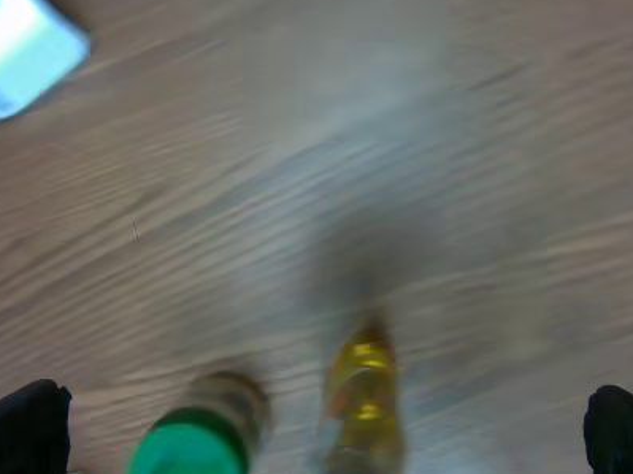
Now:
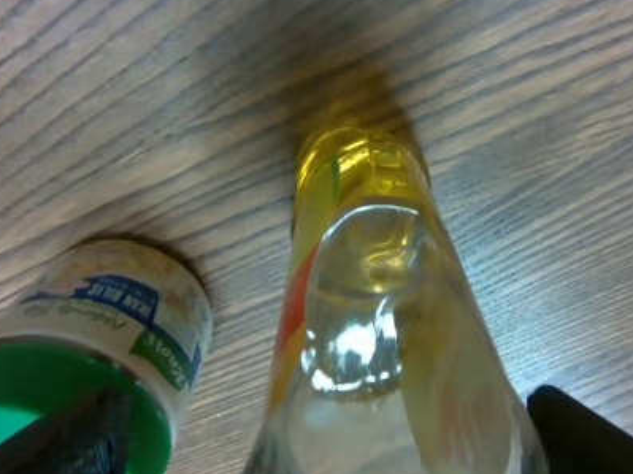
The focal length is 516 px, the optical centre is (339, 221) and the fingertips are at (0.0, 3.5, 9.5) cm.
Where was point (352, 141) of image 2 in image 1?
[361, 344]
